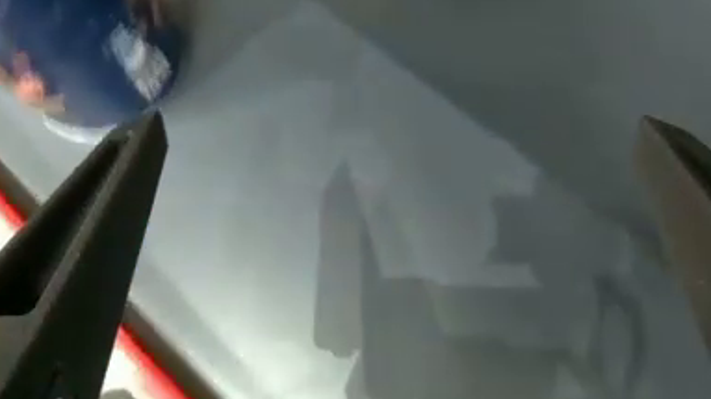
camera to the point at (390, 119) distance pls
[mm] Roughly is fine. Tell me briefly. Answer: About 257 mm.
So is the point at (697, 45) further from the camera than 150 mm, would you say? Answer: yes
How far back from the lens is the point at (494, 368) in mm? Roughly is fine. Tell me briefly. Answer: 225 mm, roughly.
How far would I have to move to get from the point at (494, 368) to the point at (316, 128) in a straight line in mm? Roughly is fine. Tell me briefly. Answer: Roughly 118 mm.
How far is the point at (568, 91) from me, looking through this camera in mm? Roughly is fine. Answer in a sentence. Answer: The depth is 257 mm.
